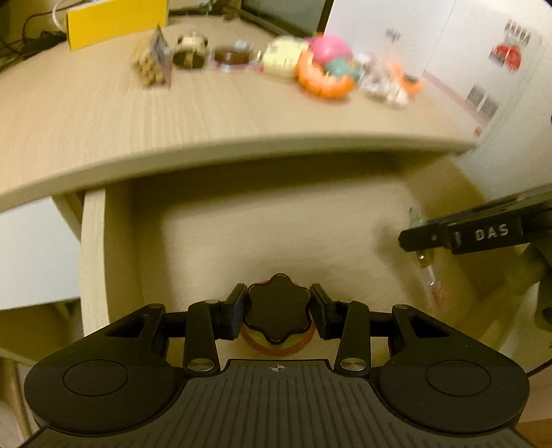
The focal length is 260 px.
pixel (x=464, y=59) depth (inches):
9.6
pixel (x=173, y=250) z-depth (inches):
9.1
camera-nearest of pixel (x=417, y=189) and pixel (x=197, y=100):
pixel (x=197, y=100)
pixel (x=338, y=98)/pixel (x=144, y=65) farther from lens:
pixel (x=338, y=98)
